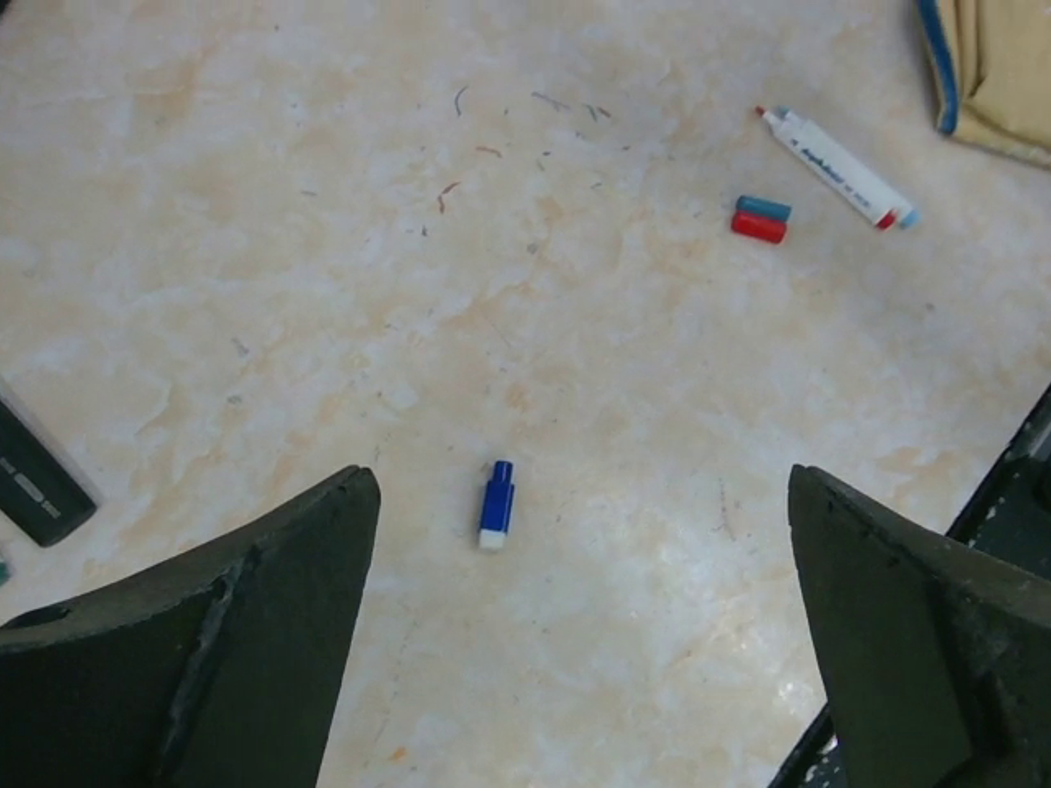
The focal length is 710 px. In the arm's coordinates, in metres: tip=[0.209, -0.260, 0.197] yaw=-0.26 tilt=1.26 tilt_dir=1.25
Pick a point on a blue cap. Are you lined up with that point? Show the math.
Blue cap: pixel (495, 504)
Where the gripper would land if lowered vertically: (503, 591)
Offset right in the picture ≈ -0.007 m
Offset up in the picture ≈ 0.037 m
Picture right, in the arm's axes = (cos(yaw), sin(yaw)) = (cos(-0.26), sin(-0.26)) = (0.966, -0.257)
Picture up, in the arm's axes = (-sin(yaw), cos(yaw)) = (0.257, 0.966)
Move = offset right * picture right + offset up * picture up = -0.007 * (0.966, -0.257) + 0.037 * (0.257, 0.966) = (0.003, 0.038) m
Target = tip + move = (0.209, -0.260) + (0.003, 0.038) = (0.212, -0.222) m
Distance to move = sqrt(0.003^2 + 0.038^2) = 0.038 m
Lined up (within 0.02 m)? 0.038 >= 0.02, so no
